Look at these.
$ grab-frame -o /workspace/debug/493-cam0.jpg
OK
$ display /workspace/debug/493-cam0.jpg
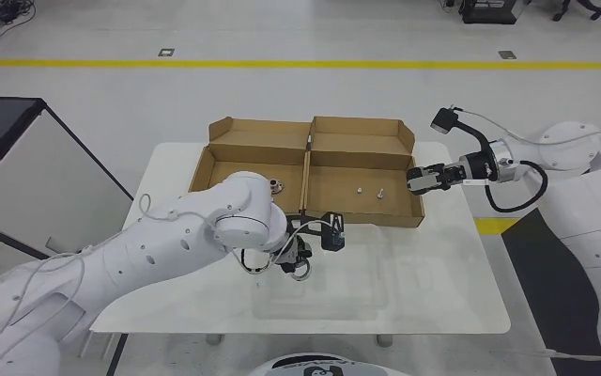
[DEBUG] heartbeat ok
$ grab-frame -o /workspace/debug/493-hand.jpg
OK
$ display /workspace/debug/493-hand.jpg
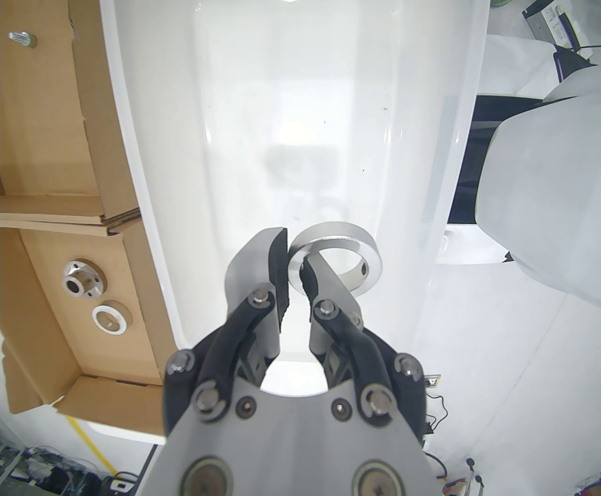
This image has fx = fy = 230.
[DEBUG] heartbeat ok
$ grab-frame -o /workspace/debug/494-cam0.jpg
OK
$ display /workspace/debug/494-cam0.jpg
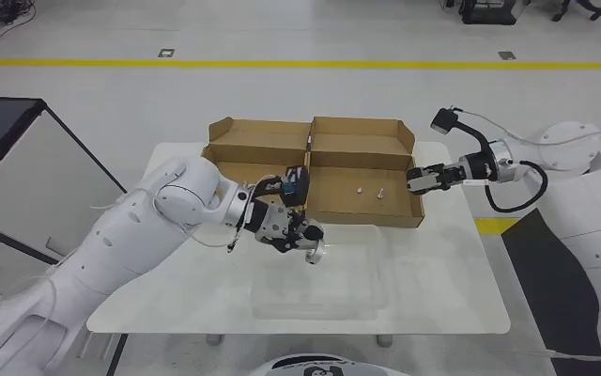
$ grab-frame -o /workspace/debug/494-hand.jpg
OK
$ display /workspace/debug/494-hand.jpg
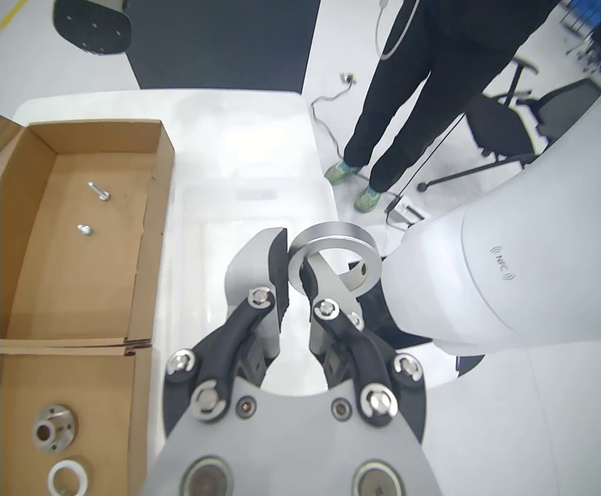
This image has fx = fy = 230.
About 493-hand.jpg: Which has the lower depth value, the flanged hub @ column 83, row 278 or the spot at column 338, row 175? spot at column 338, row 175
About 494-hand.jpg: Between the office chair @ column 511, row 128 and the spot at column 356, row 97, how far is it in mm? 1036
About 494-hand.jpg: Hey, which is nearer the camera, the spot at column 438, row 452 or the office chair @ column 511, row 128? spot at column 438, row 452
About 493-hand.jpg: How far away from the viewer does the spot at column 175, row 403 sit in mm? 62
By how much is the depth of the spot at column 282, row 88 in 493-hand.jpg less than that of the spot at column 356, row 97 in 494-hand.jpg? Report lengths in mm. 1492
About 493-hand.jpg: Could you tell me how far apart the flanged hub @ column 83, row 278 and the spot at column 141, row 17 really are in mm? 284
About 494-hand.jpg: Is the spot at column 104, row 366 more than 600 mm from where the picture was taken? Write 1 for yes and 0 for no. 0
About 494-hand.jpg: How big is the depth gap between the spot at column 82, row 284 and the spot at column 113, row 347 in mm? 75
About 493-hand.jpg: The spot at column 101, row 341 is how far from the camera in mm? 328
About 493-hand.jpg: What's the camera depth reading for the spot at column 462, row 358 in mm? 1219
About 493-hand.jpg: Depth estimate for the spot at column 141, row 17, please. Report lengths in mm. 172
